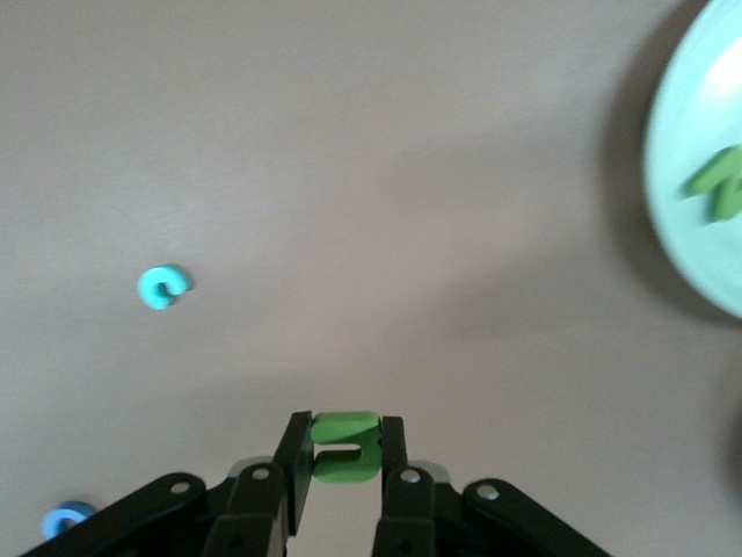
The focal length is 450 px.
<question>distance from camera to the teal letter at (164, 287) in mm? Reply in plain English.</question>
<answer>The distance between the lens and the teal letter at (164, 287) is 259 mm.</answer>
<question>To grasp the teal letter at (164, 287), what opening width is needed in mm? Reply in plain English.</question>
<answer>The breadth of the teal letter at (164, 287) is about 29 mm.</answer>
<question>Checking: how far is the green plate at (684, 152) from my camera right now in mm? Reply in plain English.</question>
<answer>The green plate at (684, 152) is at a depth of 230 mm.</answer>
